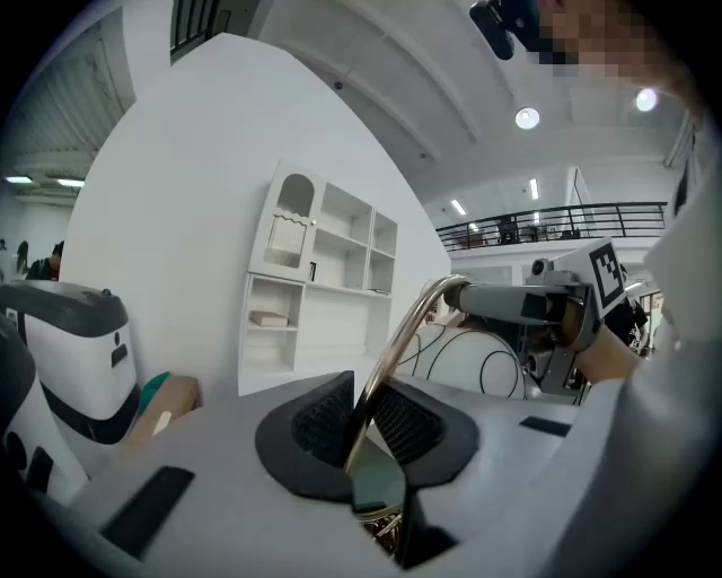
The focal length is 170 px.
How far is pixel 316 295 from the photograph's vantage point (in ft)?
3.877

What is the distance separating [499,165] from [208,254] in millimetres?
6944

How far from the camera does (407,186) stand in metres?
1.961

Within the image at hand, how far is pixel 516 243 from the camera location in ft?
12.235

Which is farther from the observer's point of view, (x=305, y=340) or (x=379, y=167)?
(x=379, y=167)

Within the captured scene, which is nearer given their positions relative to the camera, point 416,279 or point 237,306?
point 237,306

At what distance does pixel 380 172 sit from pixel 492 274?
4.156m

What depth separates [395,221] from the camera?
1350 millimetres

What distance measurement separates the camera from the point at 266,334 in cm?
94.7

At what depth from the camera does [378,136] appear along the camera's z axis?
3.685m

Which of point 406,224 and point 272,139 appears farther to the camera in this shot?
point 406,224

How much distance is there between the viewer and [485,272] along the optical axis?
398.1 cm

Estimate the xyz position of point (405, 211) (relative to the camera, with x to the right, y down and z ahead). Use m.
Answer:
(0.513, -0.915, 1.887)

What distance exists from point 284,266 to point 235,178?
0.708 m

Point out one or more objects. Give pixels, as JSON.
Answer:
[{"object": "white shade", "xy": [480, 370]}]

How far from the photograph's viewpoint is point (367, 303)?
1.488 m

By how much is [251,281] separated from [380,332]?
1049 millimetres

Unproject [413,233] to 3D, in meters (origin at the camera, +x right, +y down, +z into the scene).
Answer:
(0.625, -0.680, 1.979)
